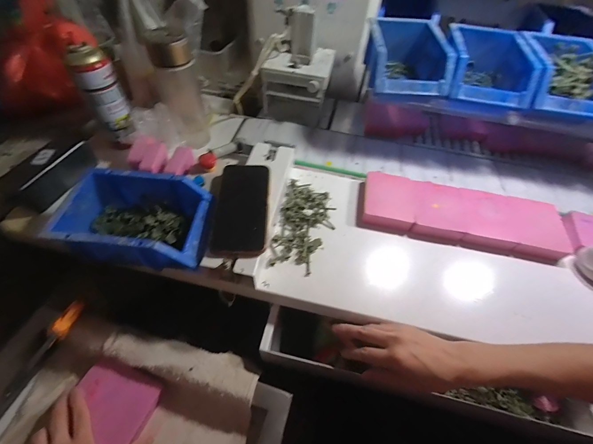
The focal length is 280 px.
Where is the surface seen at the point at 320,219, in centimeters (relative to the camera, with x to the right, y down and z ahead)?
(4.0, -0.4, 45.3)

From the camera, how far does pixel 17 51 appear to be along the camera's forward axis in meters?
0.500

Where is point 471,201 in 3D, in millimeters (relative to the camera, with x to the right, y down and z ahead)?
(285, -34, 452)

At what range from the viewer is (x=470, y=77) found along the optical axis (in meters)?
0.526

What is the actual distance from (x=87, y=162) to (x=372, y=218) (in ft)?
1.625

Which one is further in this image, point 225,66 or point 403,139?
point 225,66

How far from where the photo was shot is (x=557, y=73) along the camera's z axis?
16.49 inches

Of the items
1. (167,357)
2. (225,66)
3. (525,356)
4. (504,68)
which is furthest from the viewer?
(225,66)

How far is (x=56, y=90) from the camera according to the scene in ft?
1.651

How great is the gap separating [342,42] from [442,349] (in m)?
0.614

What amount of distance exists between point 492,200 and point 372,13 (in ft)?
1.448

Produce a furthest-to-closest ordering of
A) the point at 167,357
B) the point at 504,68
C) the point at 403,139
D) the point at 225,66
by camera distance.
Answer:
the point at 225,66 → the point at 403,139 → the point at 504,68 → the point at 167,357

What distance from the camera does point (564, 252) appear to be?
1.343 feet

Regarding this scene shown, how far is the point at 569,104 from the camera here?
408mm

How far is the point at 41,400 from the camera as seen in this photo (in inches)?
14.99

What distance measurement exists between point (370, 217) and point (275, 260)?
0.551 feet

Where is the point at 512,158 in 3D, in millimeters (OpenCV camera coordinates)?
(436, -128, 559)

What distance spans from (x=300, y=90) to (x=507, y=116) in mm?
369

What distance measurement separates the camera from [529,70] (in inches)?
16.79

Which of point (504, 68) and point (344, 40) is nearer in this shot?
point (504, 68)

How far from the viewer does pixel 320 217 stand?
45.6cm

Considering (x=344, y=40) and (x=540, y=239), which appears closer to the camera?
(x=540, y=239)

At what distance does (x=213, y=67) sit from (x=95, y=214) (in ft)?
1.546
